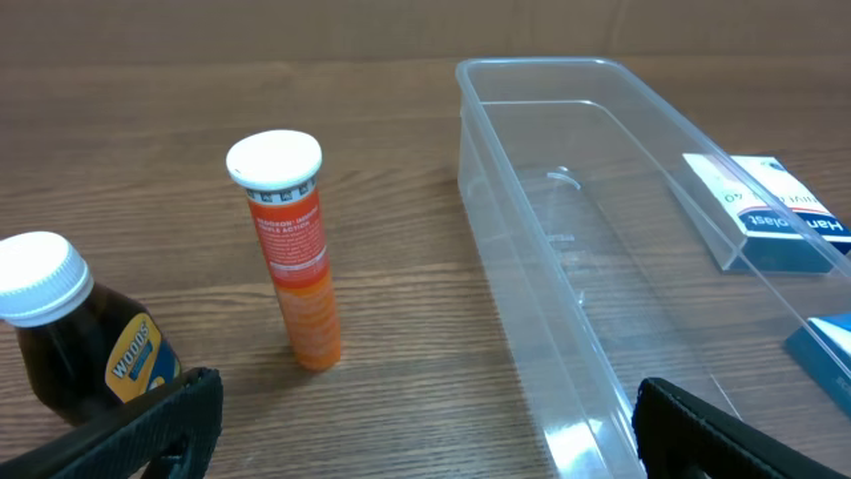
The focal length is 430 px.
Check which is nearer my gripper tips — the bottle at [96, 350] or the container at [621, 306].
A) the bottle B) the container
A) the bottle
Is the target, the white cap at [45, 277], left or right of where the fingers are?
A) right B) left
B) left
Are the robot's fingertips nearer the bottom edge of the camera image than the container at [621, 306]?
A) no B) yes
B) yes
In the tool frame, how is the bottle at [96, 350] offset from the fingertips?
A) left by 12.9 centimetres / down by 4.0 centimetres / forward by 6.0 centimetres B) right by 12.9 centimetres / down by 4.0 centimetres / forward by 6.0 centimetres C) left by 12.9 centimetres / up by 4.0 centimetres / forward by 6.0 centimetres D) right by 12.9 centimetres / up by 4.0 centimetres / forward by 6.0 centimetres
A) left by 12.9 centimetres / down by 4.0 centimetres / forward by 6.0 centimetres
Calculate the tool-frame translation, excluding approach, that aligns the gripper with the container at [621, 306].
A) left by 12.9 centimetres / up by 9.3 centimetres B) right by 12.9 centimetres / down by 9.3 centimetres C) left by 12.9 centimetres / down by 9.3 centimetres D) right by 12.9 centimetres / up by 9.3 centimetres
B) right by 12.9 centimetres / down by 9.3 centimetres
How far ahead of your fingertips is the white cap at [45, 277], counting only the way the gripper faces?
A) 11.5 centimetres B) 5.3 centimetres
B) 5.3 centimetres
